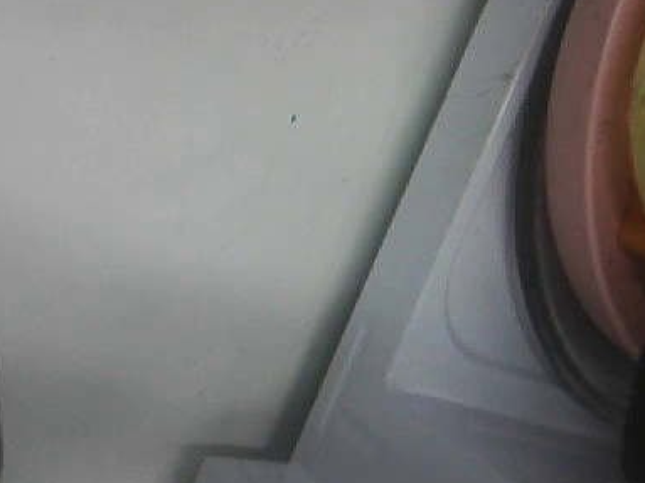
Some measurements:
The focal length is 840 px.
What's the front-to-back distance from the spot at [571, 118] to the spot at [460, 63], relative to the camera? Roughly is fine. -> Close to 5 cm.
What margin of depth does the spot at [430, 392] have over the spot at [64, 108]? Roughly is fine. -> By about 4 cm.
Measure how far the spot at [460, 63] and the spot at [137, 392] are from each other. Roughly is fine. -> I get 16 cm.
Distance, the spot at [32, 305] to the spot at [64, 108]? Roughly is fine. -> ~6 cm
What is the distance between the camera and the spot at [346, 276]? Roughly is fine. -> The depth is 32 cm.
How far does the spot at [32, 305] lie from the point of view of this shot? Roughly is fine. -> Close to 26 cm.
